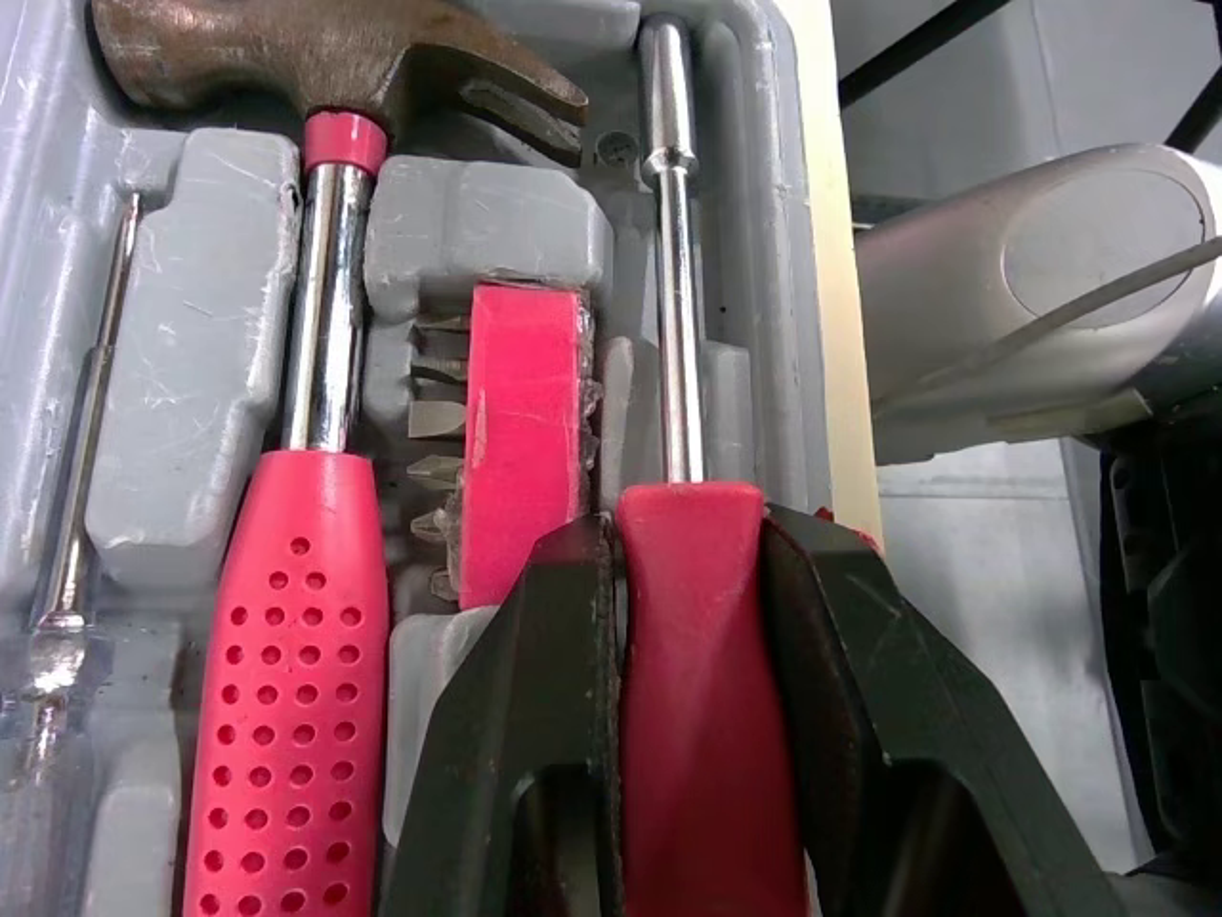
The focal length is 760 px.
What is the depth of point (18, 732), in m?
0.091
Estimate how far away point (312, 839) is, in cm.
9.0
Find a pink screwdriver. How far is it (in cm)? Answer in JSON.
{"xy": [669, 230], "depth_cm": 11.6}
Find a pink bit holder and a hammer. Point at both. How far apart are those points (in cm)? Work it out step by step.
Pink bit holder: pixel (526, 423), depth ≈ 10.7 cm
Hammer: pixel (289, 652), depth ≈ 9.3 cm
Difference in the image plane ≈ 4.0 cm
Depth difference = 10.7 − 9.3 = 1.4 cm
Distance = √(difference in the image plane² + depth difference²) = √(4.0² + 1.4²) = 4.2 cm
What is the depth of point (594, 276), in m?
0.113
